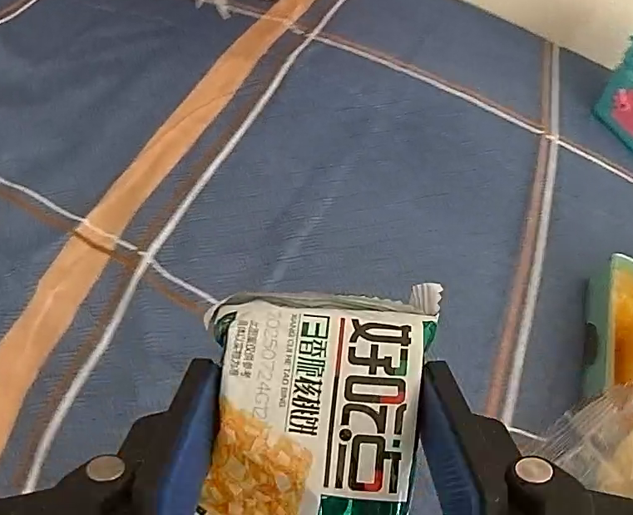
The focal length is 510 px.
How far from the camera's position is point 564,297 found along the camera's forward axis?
288 mm

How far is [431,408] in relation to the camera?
105 millimetres

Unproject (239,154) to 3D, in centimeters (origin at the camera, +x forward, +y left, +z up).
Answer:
(29.7, 4.6, 6.1)

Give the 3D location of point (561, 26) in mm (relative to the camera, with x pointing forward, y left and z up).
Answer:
(434, -247, 230)

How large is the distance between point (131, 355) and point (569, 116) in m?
0.37

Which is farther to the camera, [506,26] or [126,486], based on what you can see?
[506,26]

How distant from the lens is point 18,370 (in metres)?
0.21

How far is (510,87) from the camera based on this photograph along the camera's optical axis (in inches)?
15.02

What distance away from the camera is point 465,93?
14.27 inches

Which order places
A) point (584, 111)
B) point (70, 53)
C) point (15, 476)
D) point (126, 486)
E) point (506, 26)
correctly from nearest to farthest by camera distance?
point (126, 486) → point (15, 476) → point (70, 53) → point (584, 111) → point (506, 26)

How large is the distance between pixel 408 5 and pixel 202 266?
0.32 metres

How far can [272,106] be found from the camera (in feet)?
1.05

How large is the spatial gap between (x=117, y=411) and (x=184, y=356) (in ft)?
0.13

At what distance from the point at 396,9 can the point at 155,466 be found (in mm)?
430

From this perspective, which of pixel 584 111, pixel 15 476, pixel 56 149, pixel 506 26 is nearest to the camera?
pixel 15 476

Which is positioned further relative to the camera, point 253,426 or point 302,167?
point 302,167

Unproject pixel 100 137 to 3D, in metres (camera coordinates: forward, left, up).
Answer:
(0.283, 0.130, 0.071)

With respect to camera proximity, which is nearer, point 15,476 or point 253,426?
point 253,426

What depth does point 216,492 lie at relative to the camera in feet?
0.34

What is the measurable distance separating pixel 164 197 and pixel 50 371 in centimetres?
11.2

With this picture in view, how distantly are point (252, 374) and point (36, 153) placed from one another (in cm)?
23.6

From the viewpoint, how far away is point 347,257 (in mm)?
275

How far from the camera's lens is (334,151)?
0.31 m
